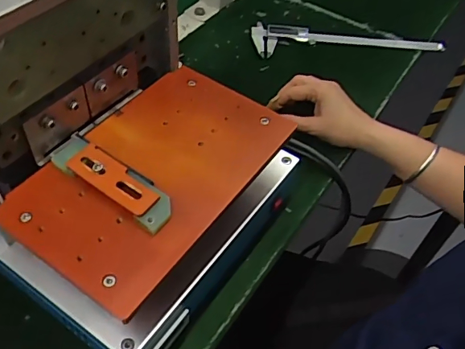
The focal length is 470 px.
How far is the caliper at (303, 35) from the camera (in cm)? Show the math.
Opposite edges: (250, 29), (444, 50)
Actual span ≈ 30.0 cm
Span in the image = √((444 − 250)² + (50 − 29)²) = 195 px
Distance = focal length × actual span / span in the image = 470 × 30.0 / 195 = 72.3 cm
